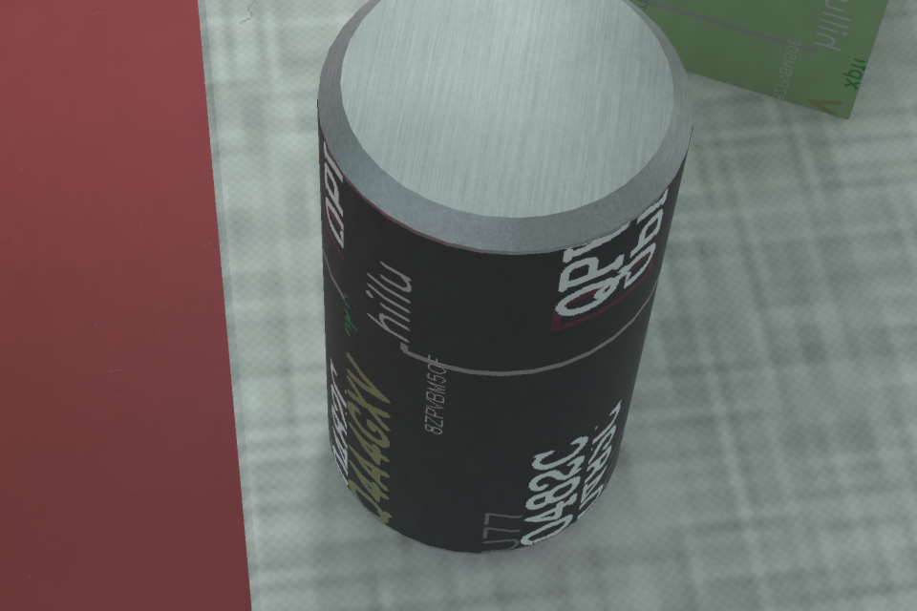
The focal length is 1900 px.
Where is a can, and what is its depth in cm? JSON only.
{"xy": [492, 255], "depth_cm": 31.7}
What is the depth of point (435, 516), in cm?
39.9
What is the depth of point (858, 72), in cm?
47.2
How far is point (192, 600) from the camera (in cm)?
117.6
